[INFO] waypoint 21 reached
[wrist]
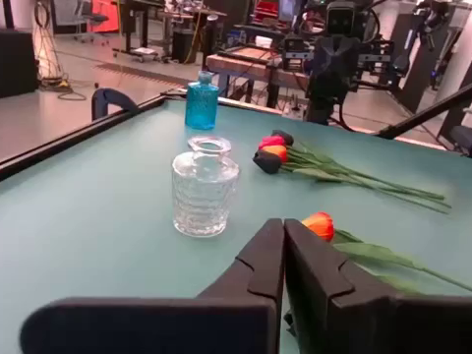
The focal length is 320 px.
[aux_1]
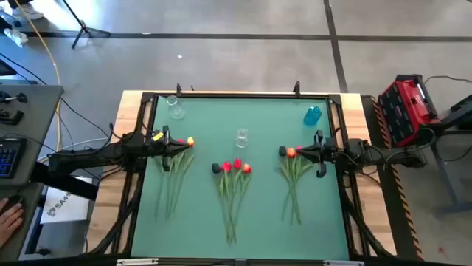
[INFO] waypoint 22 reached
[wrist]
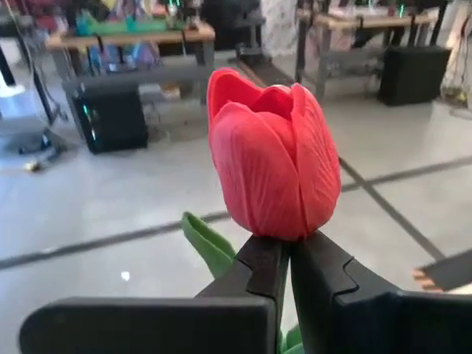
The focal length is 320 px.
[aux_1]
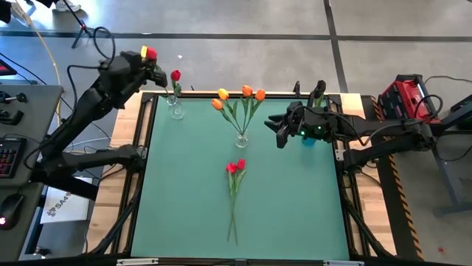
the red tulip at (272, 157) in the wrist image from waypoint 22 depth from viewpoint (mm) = 84
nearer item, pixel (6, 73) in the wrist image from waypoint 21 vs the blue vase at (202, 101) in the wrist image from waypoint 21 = blue vase at (202, 101) in the wrist image from waypoint 21
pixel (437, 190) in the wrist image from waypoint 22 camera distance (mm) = 2162
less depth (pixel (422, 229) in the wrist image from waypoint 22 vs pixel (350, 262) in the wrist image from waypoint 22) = pixel (350, 262) in the wrist image from waypoint 22
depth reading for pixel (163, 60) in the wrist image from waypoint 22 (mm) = 2962
